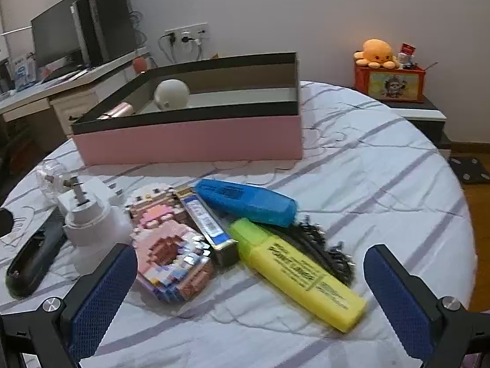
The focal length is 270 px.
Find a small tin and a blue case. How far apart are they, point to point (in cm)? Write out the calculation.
Small tin: at (206, 220), depth ≈ 18.6 cm
Blue case: at (247, 200), depth ≈ 18.8 cm
Offset across the image ≈ 3.3 cm
Depth offset = 18.8 - 18.6 = 0.2 cm
Distance = √(offset across the image² + depth offset²) = √(3.3² + 0.2²) = 3.3 cm
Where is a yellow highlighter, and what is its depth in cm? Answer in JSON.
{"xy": [298, 273], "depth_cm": 14.4}
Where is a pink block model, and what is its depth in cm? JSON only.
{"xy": [174, 255], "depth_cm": 16.1}
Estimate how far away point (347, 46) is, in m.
1.205
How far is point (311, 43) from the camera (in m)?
1.236
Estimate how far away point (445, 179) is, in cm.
20.4
